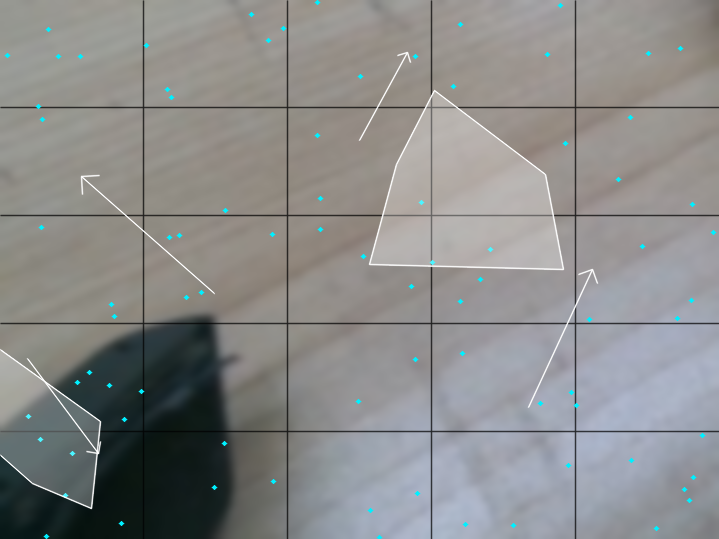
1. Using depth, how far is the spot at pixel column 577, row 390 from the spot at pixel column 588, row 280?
1.6 centimetres.
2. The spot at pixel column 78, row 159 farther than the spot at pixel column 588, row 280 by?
2.4 centimetres.
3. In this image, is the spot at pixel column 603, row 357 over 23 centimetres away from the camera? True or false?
False.
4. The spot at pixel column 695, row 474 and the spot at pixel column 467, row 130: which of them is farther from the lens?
The spot at pixel column 467, row 130.
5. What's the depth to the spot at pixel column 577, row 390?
10.2 centimetres.
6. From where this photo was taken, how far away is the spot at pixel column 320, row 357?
11.0 centimetres.
